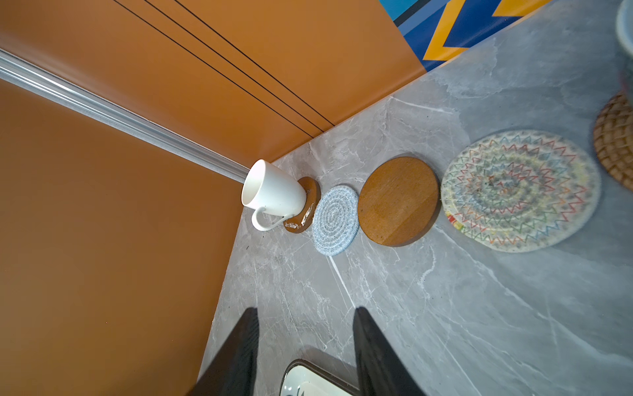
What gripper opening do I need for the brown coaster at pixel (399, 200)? 10 cm
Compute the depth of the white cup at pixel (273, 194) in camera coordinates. 37 cm
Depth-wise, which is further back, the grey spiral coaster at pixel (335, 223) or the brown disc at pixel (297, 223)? the brown disc
